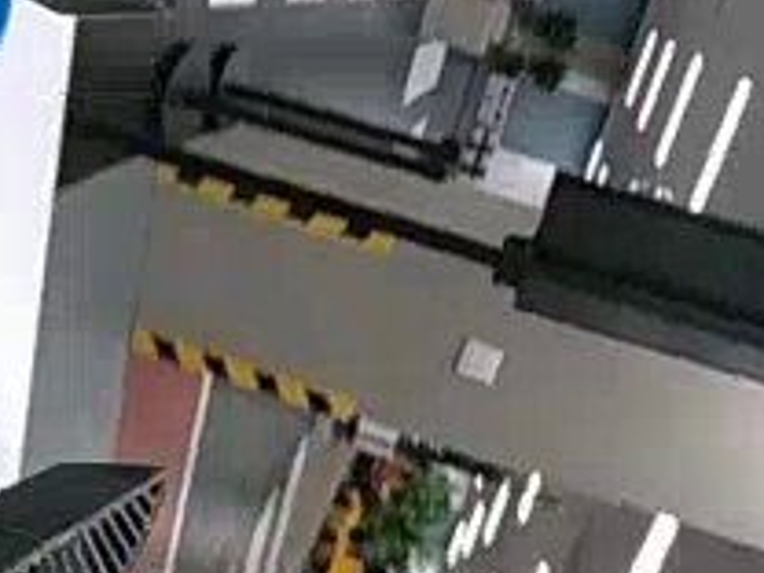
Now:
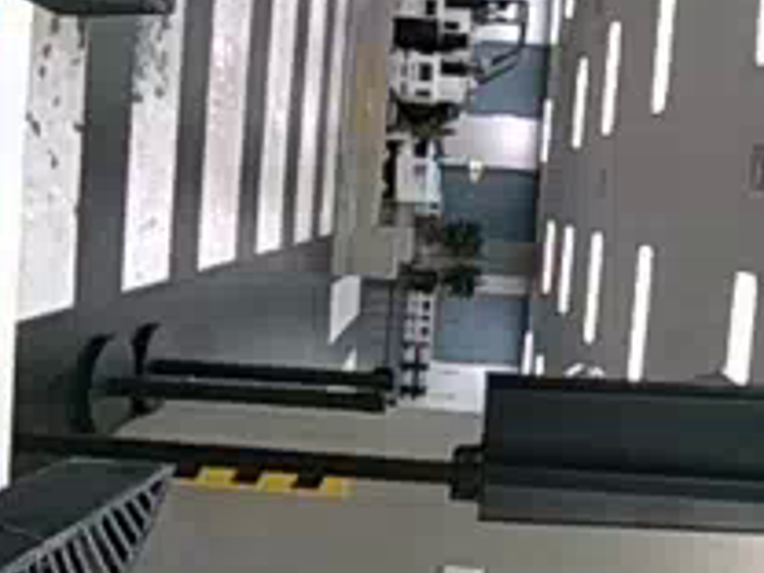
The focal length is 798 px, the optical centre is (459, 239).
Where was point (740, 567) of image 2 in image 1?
[750, 409]
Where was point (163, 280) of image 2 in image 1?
[250, 3]
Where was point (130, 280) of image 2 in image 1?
out of view
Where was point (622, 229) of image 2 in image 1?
[726, 57]
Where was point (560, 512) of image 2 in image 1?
[594, 320]
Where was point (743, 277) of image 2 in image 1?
out of view
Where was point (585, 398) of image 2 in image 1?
[653, 221]
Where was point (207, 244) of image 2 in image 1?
out of view
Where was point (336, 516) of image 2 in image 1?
[375, 269]
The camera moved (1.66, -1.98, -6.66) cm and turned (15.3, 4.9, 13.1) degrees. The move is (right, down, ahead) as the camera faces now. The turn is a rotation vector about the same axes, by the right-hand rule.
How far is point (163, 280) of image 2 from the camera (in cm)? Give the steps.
Same point in image 1: (250, 3)
Lens distortion: small
Without the rotation = (250, 3) rotated by (-15.3, -4.9, -13.1) degrees = (160, 278)
Parallax in x = 160 − 163 = -3 px, too small to triangulate
Estimated depth ≈ 294.5 cm
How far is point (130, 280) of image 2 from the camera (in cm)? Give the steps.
Same point in image 1: out of view, so can't triangulate
Estimated depth ≈ 264.4 cm
